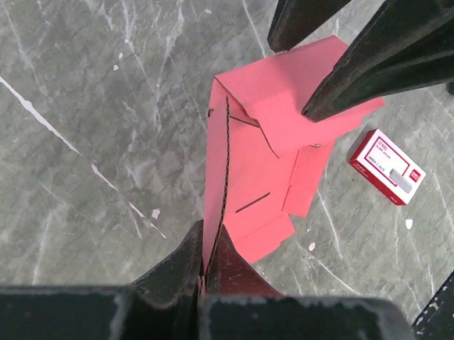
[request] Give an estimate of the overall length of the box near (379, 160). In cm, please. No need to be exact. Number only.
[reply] 7
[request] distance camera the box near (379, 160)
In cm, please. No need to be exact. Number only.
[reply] 31
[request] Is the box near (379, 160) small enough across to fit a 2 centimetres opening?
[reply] No
